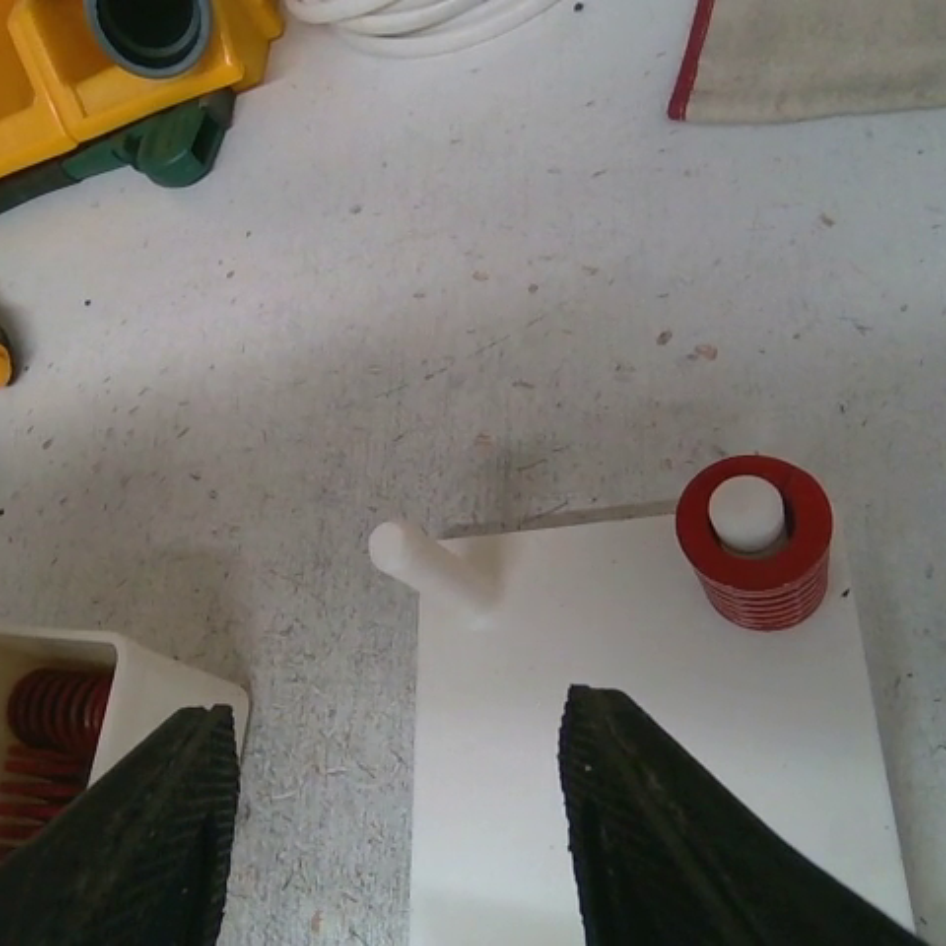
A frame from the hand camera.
Projected onto the approach axis, the distance from the fingertips to the red spring @ x=56, y=710 comes to 13.2cm.
Horizontally, the red spring @ x=56, y=710 is offset from the gripper to the left.
